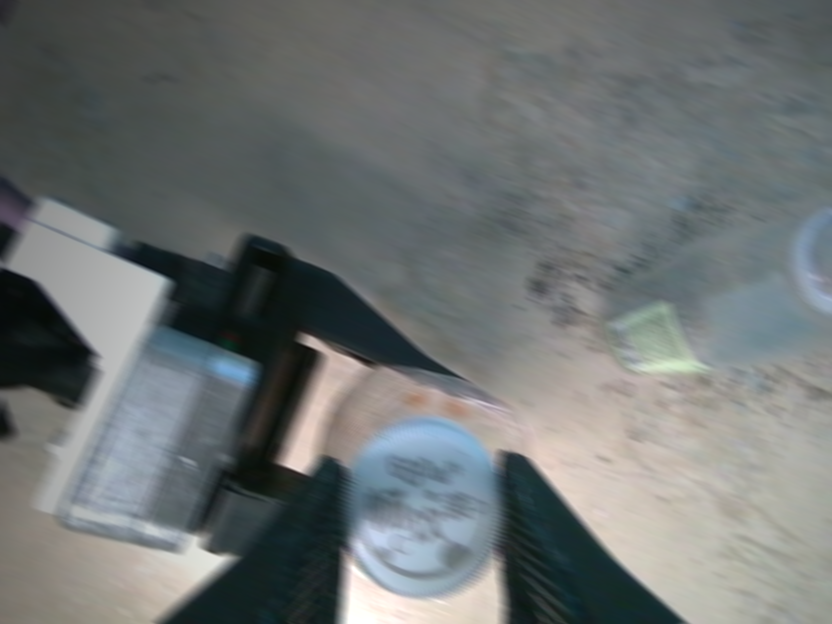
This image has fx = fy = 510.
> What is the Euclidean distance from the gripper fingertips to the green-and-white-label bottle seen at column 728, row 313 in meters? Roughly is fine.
0.16 meters
